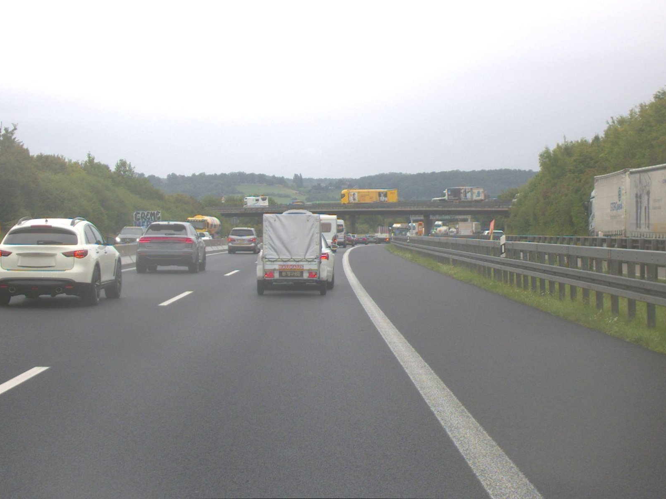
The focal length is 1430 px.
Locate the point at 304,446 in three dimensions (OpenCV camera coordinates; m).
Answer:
(-0.20, 1.37, 9.99)

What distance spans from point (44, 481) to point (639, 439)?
171 inches

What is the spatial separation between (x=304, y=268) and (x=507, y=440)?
803 inches

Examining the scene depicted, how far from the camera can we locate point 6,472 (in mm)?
8805

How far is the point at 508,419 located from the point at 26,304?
54.9 ft

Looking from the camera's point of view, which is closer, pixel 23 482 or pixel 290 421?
pixel 23 482

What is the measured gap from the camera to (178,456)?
30.8 feet

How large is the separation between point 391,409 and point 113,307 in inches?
576

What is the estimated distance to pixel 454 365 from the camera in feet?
52.4

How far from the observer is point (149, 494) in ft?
27.1

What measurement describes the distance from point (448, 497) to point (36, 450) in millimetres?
3001

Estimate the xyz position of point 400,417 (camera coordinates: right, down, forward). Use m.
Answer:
(0.54, 1.34, 11.45)

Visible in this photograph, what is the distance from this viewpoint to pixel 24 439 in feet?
33.6

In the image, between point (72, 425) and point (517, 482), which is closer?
point (517, 482)

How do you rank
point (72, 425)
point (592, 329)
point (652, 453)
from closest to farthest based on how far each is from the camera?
point (652, 453), point (72, 425), point (592, 329)

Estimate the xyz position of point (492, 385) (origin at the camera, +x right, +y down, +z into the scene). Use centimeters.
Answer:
(154, 131, 1387)

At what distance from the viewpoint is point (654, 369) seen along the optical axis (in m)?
15.5

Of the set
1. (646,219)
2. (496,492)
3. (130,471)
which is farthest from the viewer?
(646,219)

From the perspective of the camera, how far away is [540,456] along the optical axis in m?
9.59

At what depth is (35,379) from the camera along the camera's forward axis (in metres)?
13.9

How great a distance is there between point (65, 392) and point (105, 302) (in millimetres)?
12962

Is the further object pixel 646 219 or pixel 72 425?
pixel 646 219

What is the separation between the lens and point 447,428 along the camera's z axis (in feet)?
35.0
